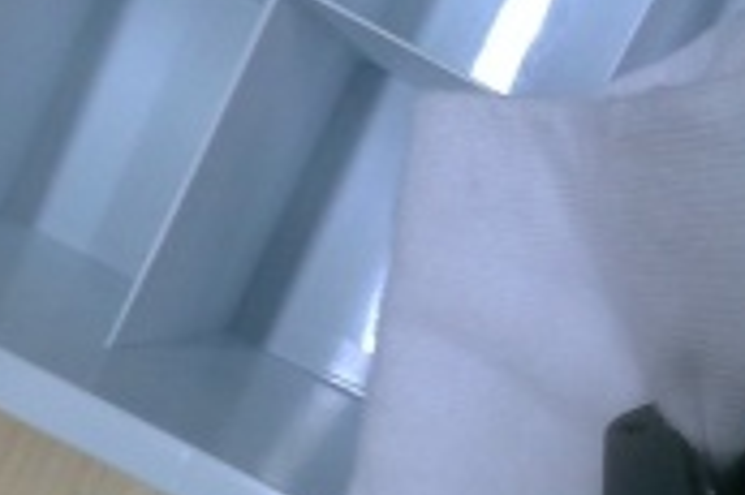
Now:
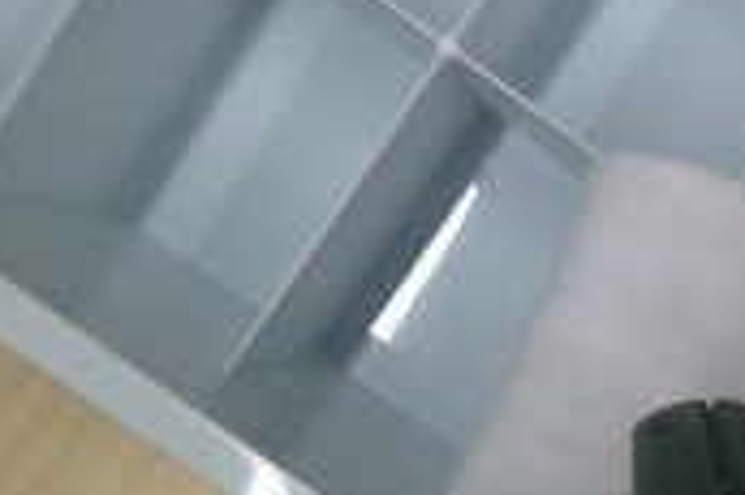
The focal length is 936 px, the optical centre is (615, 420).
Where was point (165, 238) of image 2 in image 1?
[64, 237]
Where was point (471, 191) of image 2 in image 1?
[363, 145]
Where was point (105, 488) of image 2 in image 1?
out of view
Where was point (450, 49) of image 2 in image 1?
out of view
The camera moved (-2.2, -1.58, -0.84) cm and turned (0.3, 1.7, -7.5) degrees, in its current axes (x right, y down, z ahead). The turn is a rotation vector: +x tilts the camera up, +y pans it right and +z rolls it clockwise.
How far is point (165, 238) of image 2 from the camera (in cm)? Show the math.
Match in image 1: (64, 237)
Lens distortion: small
With the camera's turn undone = (64, 237) rotated by (-0.3, -1.7, 7.5) degrees = (56, 166)
Shift in x = 56 − 165 = -109 px
Pixels from centre = 56 − 615 = -559 px
Depth = (focal length × move right − pixels from centre × move ahead) / shift = (936 × (-2.2) − (-559) × (-0.84)) / (-109) = (-2059.2 − 469.56) / (-109) = -2528.76 / (-109) = 23.2 cm
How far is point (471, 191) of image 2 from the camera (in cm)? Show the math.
Match in image 1: (363, 145)
Lens distortion: small
With the camera's turn undone = (363, 145) rotated by (-0.3, -1.7, 7.5) degrees = (372, 116)
Shift in x = 372 − 471 = -99 px
Pixels from centre = 372 − 615 = -243 px
Depth = (focal length × move right − pixels from centre × move ahead) / shift = (936 × (-2.2) − (-243) × (-0.84)) / (-99) = (-2059.2 − 204.12) / (-99) = -2263.32 / (-99) = 22.9 cm
